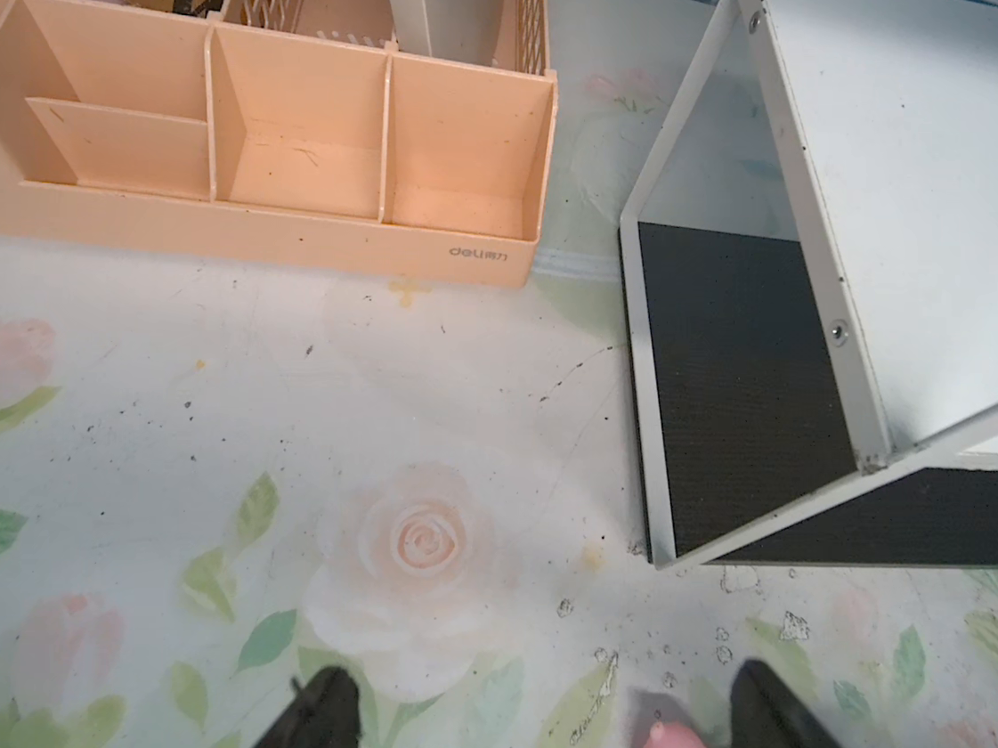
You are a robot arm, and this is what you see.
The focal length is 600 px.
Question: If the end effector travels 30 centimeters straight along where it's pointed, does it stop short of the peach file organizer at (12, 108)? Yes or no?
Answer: No

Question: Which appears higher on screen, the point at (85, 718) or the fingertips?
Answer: The fingertips

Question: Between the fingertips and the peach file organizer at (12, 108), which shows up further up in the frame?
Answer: The peach file organizer at (12, 108)

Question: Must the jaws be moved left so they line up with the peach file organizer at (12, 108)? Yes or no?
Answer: Yes

